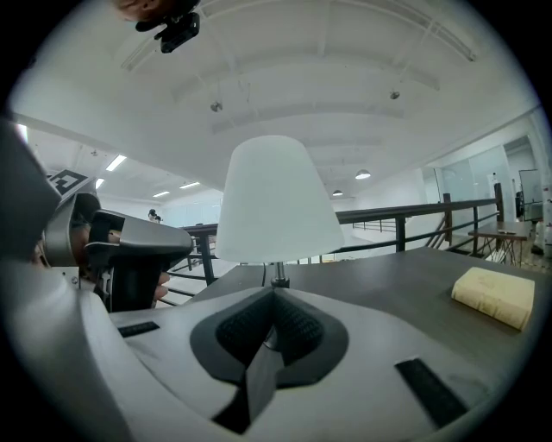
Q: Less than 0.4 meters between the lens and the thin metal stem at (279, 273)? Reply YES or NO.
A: YES
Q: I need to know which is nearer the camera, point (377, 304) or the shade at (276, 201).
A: the shade at (276, 201)
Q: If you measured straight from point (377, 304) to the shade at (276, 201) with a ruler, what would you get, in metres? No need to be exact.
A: ~0.4 meters
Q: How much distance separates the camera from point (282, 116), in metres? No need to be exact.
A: ~2.7 meters
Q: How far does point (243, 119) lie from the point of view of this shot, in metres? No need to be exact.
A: ~2.6 meters
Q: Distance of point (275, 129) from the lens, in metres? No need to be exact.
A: ~3.1 meters
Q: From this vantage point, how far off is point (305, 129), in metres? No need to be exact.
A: ~3.1 meters
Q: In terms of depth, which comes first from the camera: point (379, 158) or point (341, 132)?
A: point (341, 132)
